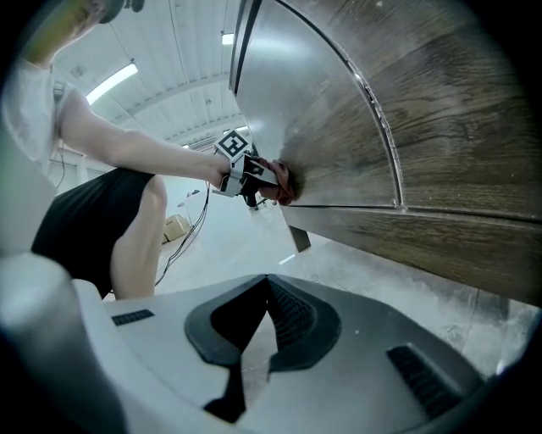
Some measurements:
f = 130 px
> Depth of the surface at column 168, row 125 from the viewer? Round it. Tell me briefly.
253 cm or so.
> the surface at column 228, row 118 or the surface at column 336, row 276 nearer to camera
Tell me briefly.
The surface at column 336, row 276.
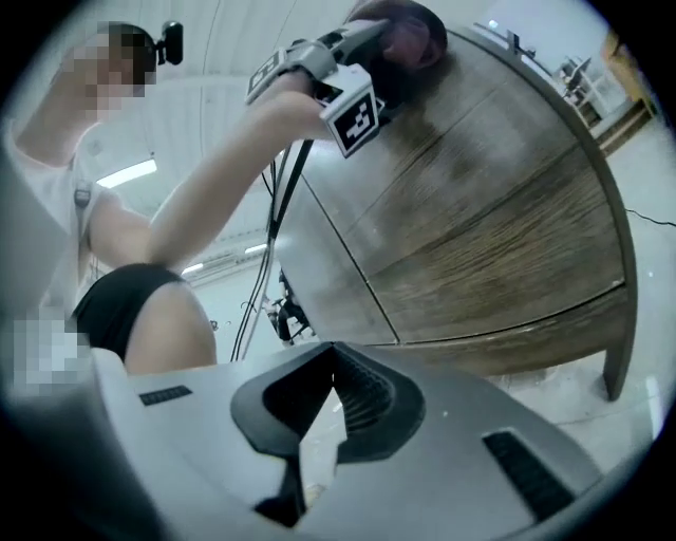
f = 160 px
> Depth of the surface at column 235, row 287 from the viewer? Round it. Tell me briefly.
450 cm or so.
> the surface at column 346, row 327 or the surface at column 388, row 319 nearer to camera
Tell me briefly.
The surface at column 388, row 319.
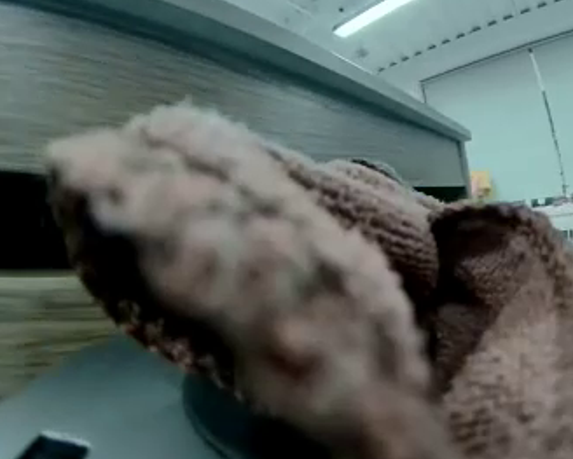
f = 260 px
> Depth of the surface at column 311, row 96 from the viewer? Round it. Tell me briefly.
12 cm or so.
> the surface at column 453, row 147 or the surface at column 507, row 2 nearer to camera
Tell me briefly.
The surface at column 453, row 147.
